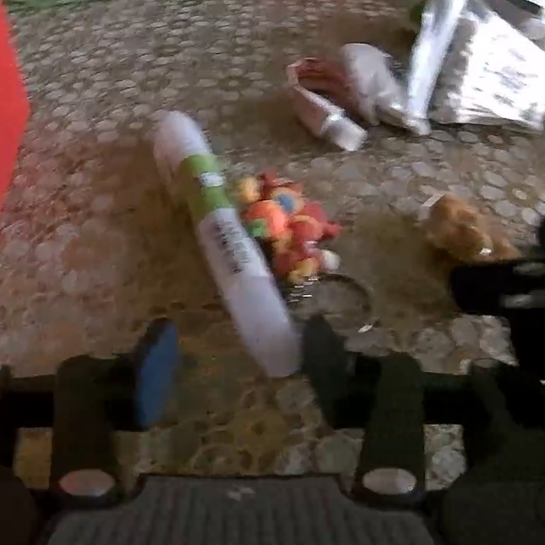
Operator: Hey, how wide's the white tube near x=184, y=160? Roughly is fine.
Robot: 2 cm
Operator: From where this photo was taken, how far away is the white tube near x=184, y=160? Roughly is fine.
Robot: 22 cm
